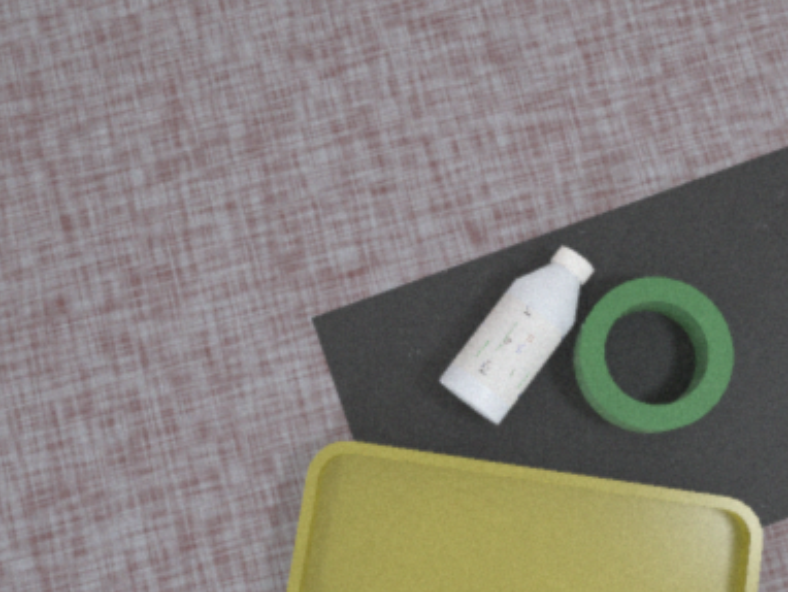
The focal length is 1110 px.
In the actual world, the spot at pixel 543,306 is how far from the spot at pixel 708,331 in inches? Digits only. 4.8
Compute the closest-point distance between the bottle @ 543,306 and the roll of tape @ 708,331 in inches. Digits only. 0.3
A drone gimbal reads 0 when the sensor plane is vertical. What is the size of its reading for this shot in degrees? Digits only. 80
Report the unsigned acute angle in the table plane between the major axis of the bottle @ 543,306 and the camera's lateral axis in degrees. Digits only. 52
